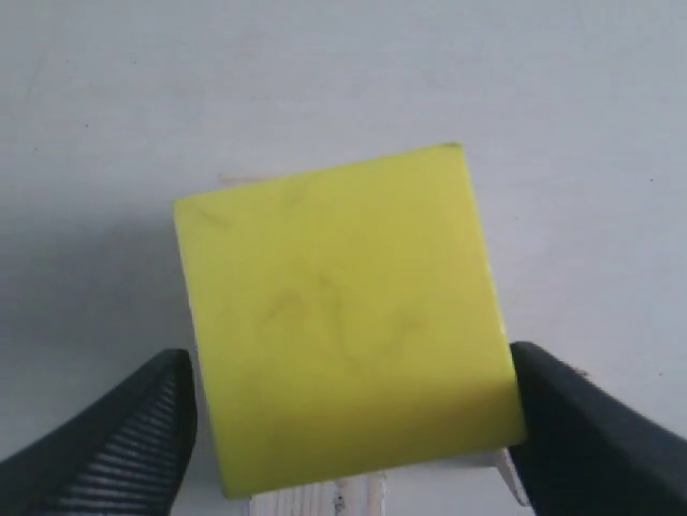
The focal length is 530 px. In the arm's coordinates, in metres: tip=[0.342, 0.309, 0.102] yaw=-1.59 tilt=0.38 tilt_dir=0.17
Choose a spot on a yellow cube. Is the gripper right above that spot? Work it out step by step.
Yellow cube: pixel (354, 354)
Where the gripper would land: (348, 385)
Error right in the image ≈ 0.002 m
Error up in the image ≈ 0.011 m
Image right, in the arm's axes = (cos(yaw), sin(yaw)) = (cos(-1.59), sin(-1.59)) = (-0.019, -1.000)
Image up, in the arm's axes = (-sin(yaw), cos(yaw)) = (1.000, -0.019)
Move = error right * image right + error up * image up = 0.002 * (-0.019, -1.000) + 0.011 * (1.000, -0.019) = (0.011, -0.002) m
Target = tip + move = (0.342, 0.309) + (0.011, -0.002) = (0.353, 0.307) m
Length of the move = sqrt(0.011^2 + (-0.002)^2) = 0.011 m
Lined up (within 0.02 m)? 0.011 < 0.02, so yes
